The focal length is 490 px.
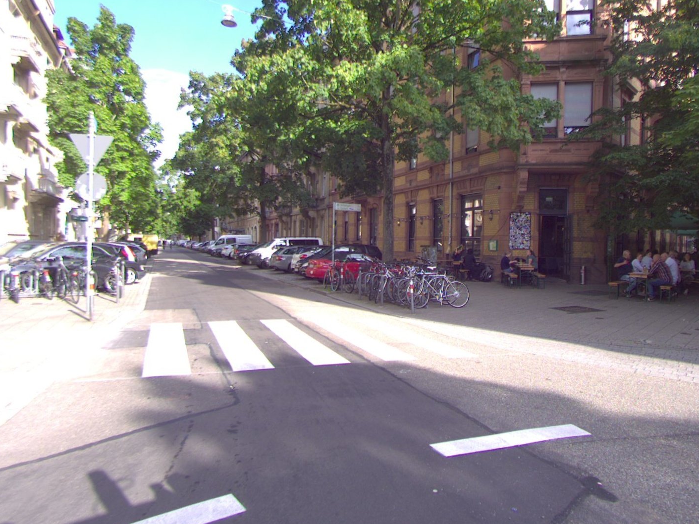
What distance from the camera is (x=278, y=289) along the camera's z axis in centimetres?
1681

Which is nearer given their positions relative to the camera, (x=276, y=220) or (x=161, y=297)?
(x=161, y=297)

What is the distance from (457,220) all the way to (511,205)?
3.58 metres

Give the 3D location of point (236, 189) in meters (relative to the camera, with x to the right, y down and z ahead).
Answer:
(-8.27, -5.17, 36.53)

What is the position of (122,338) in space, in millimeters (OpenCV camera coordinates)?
(-3515, 1131, 7848)

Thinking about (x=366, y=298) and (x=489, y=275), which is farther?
(x=489, y=275)

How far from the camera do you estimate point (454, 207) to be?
2268 cm

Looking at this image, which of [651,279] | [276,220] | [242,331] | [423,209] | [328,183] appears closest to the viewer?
[242,331]

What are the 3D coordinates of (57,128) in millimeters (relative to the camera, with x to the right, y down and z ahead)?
(-13702, -6074, 23643)

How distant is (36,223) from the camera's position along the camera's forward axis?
32866 mm

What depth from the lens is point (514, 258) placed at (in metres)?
18.9

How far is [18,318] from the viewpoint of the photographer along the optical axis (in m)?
9.42

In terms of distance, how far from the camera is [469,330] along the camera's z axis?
9231mm

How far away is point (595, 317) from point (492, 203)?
10171 millimetres

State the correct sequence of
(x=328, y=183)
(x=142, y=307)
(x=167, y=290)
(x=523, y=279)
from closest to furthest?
1. (x=142, y=307)
2. (x=167, y=290)
3. (x=523, y=279)
4. (x=328, y=183)

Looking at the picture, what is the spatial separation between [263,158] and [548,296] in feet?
80.9

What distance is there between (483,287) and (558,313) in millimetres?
5847

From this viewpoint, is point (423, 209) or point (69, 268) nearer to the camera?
point (69, 268)

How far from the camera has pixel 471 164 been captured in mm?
21237

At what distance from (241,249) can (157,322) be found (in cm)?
3143

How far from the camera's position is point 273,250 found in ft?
102

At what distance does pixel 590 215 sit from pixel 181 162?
1062 inches

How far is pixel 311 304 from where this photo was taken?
12.5 m
